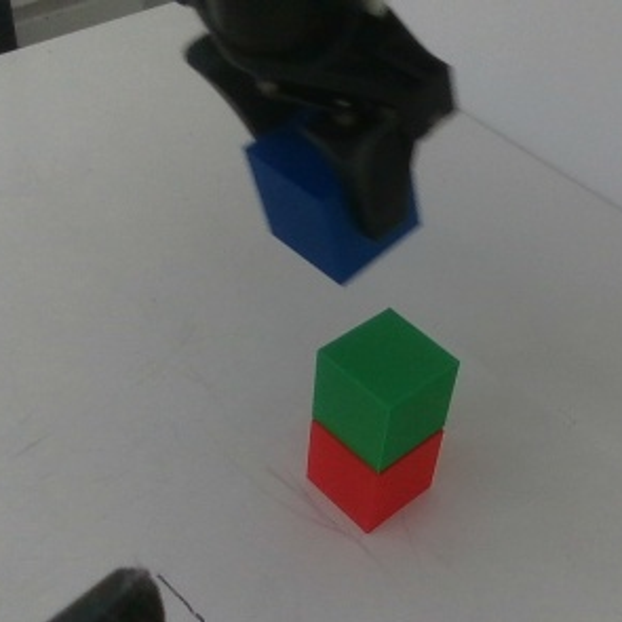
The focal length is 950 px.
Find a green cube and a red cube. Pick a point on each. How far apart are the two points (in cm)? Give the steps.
Green cube: at (382, 367), depth ~ 45.2 cm
Red cube: at (370, 494), depth ~ 48.8 cm
Difference in the image plane ~ 6.5 cm
Depth difference = 48.8 - 45.2 = 3.6 cm
Straight-line distance = sqrt(difference in the image plane**2 + depth difference**2) = sqrt(6.5**2 + 3.6**2) = 7.4 cm
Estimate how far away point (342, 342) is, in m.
0.461
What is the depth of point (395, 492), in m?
0.503
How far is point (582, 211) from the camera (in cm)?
73.7
